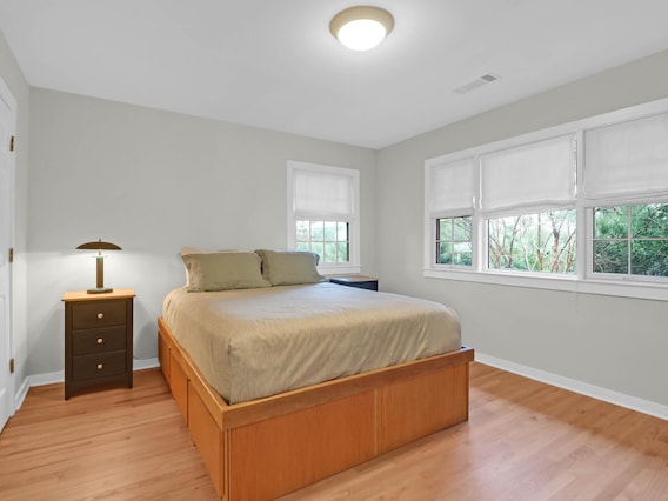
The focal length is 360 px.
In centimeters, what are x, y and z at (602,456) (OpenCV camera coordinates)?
(149, 114, 201)

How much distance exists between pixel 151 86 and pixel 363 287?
2888mm

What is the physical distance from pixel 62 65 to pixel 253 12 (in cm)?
167

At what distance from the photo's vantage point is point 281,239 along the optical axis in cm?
419

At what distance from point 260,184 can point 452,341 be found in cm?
271

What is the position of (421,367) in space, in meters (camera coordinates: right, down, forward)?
(0.52, 0.70, 2.15)

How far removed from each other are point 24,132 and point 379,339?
10.3 ft

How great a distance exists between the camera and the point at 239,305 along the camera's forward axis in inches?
91.0

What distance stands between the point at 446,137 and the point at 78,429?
4121mm

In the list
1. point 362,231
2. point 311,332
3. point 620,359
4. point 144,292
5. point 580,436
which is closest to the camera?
point 311,332

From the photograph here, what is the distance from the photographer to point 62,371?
3.13 m

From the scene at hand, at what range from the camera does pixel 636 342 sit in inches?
103

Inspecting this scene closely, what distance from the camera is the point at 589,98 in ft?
9.33

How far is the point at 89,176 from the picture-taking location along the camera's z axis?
3205 mm

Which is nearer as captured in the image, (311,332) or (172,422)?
(311,332)

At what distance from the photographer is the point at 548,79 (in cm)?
290

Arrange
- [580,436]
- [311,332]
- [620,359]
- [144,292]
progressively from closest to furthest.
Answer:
1. [311,332]
2. [580,436]
3. [620,359]
4. [144,292]

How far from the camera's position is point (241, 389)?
159 centimetres

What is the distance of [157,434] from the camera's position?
2.23m

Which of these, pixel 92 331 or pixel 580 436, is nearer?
pixel 580 436

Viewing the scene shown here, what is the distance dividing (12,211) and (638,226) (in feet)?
14.6

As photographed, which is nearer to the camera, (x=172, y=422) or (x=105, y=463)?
(x=105, y=463)

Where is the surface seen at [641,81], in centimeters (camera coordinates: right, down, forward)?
(219, -120, 258)
